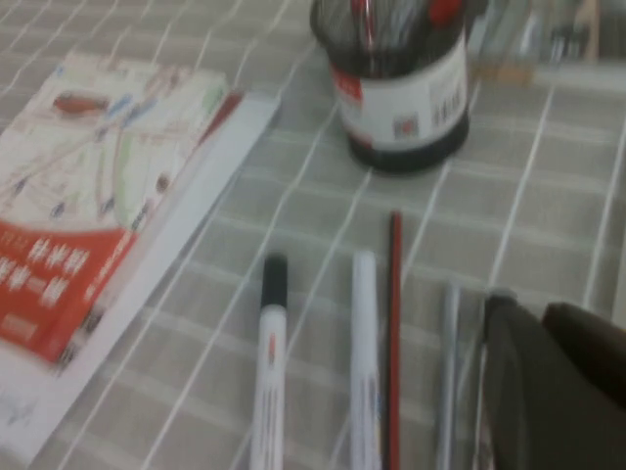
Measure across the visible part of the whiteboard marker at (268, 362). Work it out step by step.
Real span ≈ 1.5 cm
Endpoints: (257, 362), (284, 362)
Span in the image = 284 - 257 = 27 px
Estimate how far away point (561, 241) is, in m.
0.336
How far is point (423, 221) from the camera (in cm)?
36.8
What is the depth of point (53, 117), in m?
0.506
